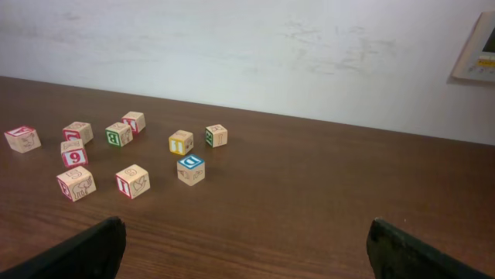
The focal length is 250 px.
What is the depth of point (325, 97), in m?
0.59
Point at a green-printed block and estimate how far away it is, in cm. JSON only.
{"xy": [112, 136], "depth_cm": 43.8}
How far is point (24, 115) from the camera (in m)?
0.52
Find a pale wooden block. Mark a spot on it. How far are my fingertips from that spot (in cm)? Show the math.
Where the fingertips would meet: at (244, 231), depth ~ 9.5 cm
Pale wooden block: at (133, 177), depth ~ 33.3 cm
Forward = object depth - fingertip depth = 33.3 - 9.5 = 23.8 cm
Right of the fingertips ~ -14.9 cm
Down from the fingertips ~ 1.7 cm
Distance = sqrt(forward**2 + right**2 + down**2) = sqrt(23.8**2 + (-14.9)**2 + 1.7**2) = 28.1 cm
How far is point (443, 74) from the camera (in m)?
0.53
